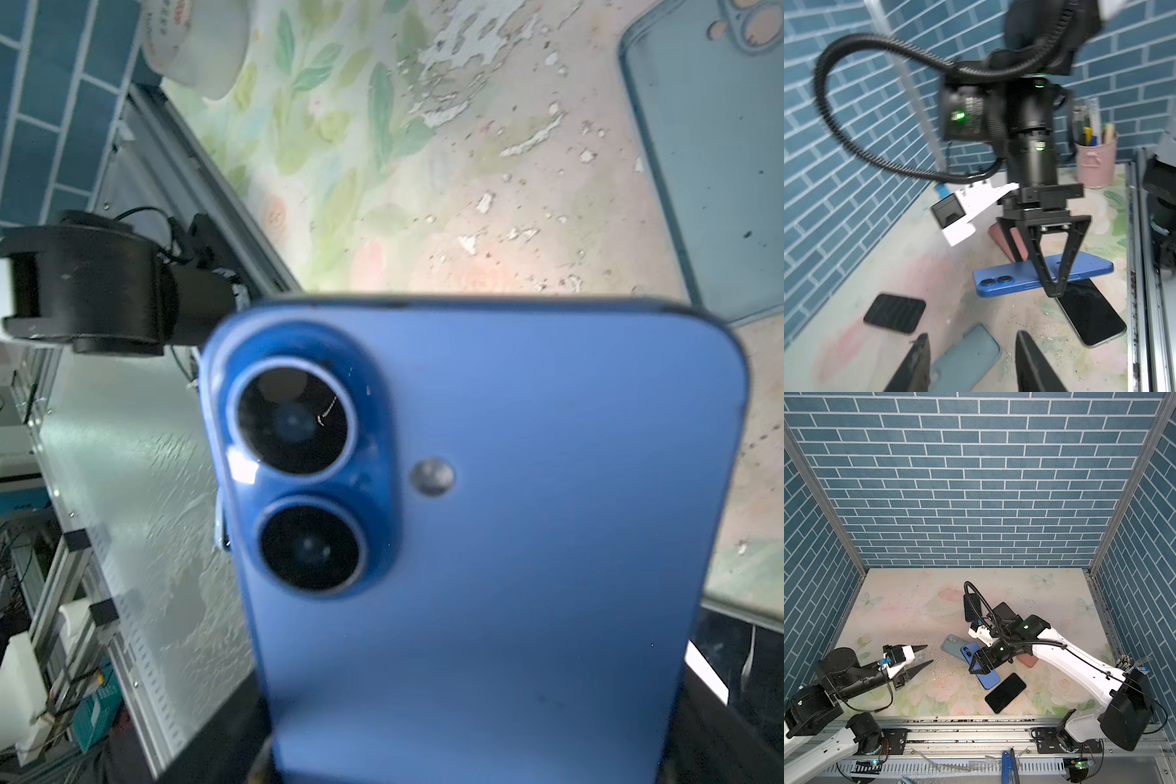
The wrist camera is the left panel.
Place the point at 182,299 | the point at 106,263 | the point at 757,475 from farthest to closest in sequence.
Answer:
the point at 182,299 → the point at 106,263 → the point at 757,475

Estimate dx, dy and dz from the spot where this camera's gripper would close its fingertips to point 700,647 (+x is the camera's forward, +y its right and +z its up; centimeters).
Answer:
(10.7, 14.3, -6.7)

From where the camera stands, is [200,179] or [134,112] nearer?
[200,179]

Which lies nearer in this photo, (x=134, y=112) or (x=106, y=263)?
(x=106, y=263)

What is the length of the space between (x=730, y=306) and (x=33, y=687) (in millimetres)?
1034

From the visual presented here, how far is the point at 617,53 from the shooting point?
22.1 centimetres

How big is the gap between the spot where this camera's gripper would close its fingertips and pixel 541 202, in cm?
23.5

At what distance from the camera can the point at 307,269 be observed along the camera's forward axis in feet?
1.25

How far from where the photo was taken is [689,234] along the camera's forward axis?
0.658ft

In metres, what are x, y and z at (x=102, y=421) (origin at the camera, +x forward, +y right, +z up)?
(0.647, -0.371, -0.038)

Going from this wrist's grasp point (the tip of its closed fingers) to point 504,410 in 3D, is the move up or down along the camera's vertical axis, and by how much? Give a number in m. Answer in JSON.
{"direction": "up", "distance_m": 0.052}

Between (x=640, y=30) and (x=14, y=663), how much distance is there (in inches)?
43.03

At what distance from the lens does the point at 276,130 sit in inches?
15.76

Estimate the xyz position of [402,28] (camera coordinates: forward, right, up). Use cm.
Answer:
(31.1, 1.1, 23.0)

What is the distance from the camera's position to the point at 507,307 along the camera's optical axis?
52 millimetres

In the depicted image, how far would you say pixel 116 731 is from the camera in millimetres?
786

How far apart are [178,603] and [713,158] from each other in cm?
62.0

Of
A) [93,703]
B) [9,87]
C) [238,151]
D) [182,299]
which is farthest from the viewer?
[93,703]

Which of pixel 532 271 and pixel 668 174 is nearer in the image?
pixel 668 174

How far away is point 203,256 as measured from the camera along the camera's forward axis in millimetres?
453

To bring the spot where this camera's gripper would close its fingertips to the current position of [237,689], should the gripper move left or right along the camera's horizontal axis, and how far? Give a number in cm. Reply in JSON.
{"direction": "left", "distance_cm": 4.1}

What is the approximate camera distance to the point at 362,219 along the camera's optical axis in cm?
34.0

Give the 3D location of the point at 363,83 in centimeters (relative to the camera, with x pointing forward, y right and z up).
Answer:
(33.6, -1.7, 20.8)

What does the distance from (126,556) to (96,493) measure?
0.343 ft

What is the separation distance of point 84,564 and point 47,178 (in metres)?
0.48

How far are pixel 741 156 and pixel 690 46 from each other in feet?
0.19

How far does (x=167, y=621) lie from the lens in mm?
559
